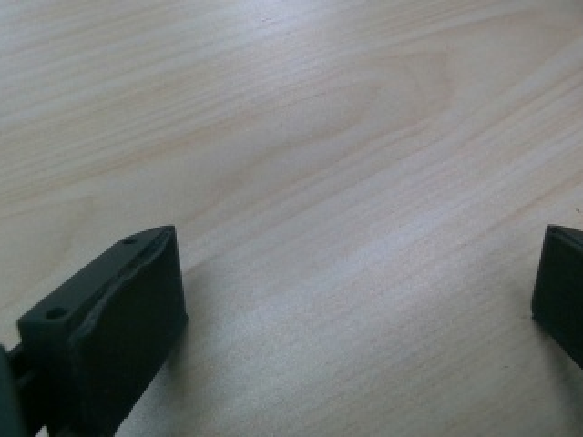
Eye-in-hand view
Q: How far is pixel (556, 223) to pixel (574, 377)?
[a] 2.8 cm [b] 4.1 cm [c] 6.1 cm
A: b
Q: Depth of pixel (465, 374) from the viewer?
[a] 9.0 cm [b] 19.2 cm
A: a
Q: How far back is pixel (556, 223) relative to pixel (159, 286), as seen by the camera?
[a] 2.8 cm [b] 4.4 cm
A: a
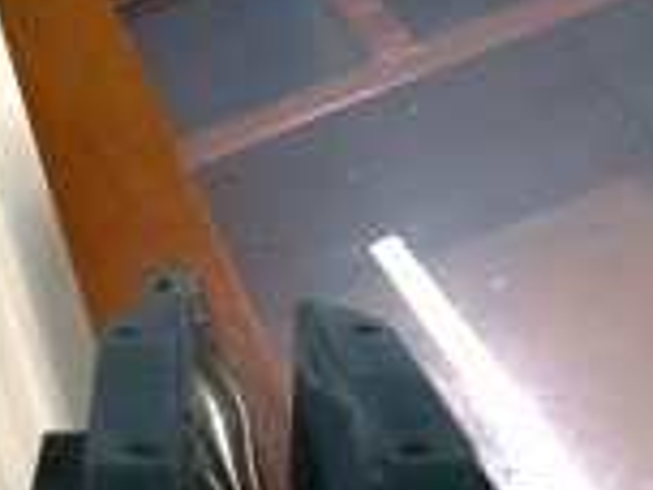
Q: How far is pixel (40, 414) to pixel (371, 406)?
[a] 13.4 cm [b] 24.3 cm
A: a
Q: Depth of pixel (367, 371) from the viewer?
[a] 13.9 cm [b] 21.3 cm [c] 9.1 cm
A: c
Q: How far back is pixel (40, 414) relative to pixel (371, 406), as seen by the camera?
[a] 11.4 cm [b] 24.3 cm
A: a
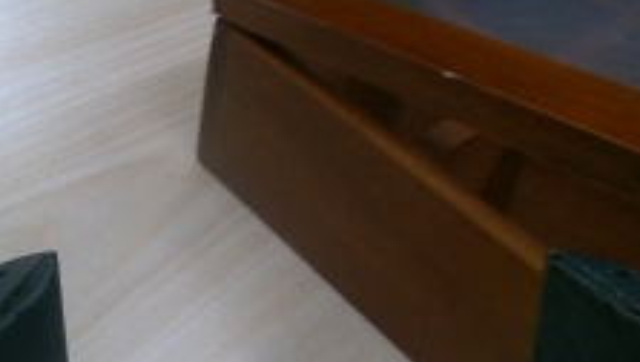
Q: How far is pixel (518, 199) to pixel (612, 282)?
[a] 8.8 cm [b] 5.5 cm
A: b
Q: Depth of pixel (196, 326) from the viewer?
[a] 15.9 cm [b] 1.6 cm [c] 7.3 cm [d] 3.4 cm
A: a
